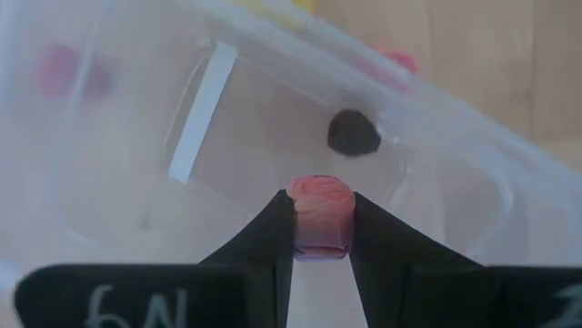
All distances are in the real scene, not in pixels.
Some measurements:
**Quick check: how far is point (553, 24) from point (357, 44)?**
3.7 inches

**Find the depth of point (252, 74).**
6.1 inches

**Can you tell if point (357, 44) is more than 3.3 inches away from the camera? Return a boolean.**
true

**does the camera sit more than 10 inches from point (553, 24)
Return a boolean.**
false

